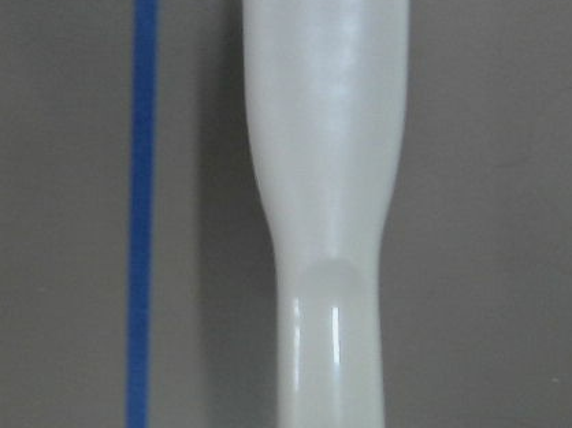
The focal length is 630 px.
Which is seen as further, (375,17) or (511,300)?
(511,300)

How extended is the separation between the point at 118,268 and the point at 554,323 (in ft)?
0.68

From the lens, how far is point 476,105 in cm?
28.9

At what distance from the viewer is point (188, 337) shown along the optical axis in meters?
0.29

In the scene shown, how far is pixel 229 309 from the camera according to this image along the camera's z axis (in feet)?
0.95

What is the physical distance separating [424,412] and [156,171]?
0.17m

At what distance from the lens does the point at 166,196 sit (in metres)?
0.28

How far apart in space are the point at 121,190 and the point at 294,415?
6.70 inches

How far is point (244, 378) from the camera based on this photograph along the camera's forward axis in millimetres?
294

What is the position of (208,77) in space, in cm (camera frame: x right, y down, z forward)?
(-3.4, -6.0, 27.9)

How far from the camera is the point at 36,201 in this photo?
28.0 centimetres

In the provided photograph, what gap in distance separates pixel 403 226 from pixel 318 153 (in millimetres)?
153

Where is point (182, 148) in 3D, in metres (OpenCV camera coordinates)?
(-0.046, -0.029, 0.282)

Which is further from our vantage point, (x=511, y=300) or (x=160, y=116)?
(x=511, y=300)

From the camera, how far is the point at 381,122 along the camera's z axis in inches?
6.11

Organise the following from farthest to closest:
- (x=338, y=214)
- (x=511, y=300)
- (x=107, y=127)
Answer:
(x=511, y=300)
(x=107, y=127)
(x=338, y=214)

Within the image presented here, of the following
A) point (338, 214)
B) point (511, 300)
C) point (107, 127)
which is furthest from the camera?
point (511, 300)

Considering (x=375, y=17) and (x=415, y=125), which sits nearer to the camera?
(x=375, y=17)

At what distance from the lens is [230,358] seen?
292 millimetres

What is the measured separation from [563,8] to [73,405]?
0.29 metres

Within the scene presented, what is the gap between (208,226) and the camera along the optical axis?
0.937 feet

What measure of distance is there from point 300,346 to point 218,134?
0.16 m

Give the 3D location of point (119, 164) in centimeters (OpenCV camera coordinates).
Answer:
(-7.4, -2.2, 28.1)
